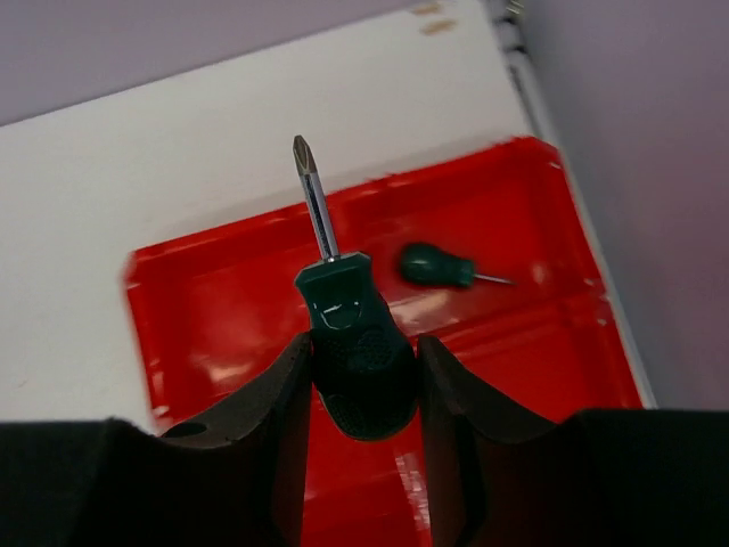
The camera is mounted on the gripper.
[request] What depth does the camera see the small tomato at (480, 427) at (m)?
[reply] I can't answer that: there isn't a small tomato in the photo.
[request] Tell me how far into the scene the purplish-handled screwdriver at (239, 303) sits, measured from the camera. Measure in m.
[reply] This photo doesn't show any purplish-handled screwdriver.
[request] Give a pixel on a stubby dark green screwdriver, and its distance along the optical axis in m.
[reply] (357, 343), 0.132 m
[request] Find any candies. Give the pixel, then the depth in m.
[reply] I can't tell, because I don't see any candies.
